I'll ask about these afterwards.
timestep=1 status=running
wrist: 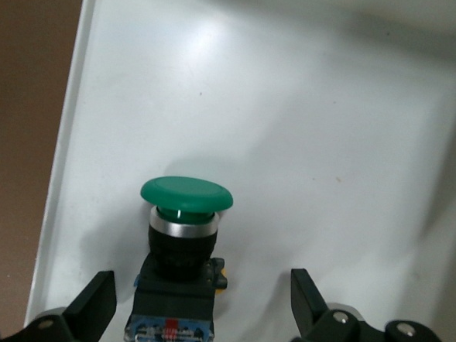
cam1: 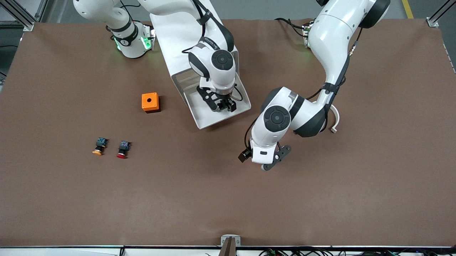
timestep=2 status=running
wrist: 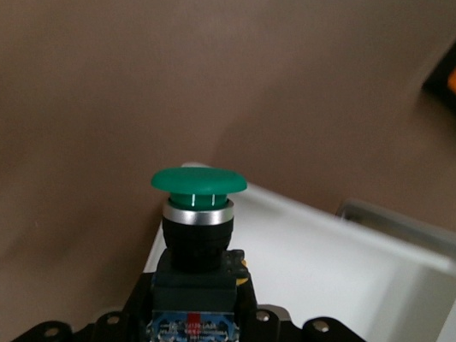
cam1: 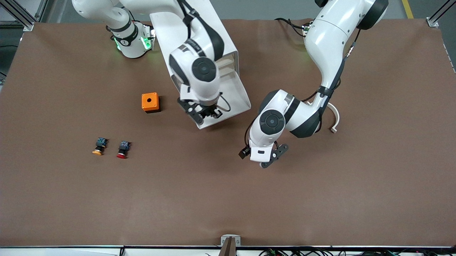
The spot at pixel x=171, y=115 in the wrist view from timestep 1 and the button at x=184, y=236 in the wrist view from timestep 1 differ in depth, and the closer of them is the button at x=184, y=236 in the wrist view from timestep 1.
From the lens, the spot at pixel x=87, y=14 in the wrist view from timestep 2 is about 11.0 inches away.
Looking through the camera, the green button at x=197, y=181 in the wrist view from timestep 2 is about 5.0 inches away.
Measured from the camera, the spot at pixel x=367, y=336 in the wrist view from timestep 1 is 4.0 inches away.
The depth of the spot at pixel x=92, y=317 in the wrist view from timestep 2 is 12.5 inches.
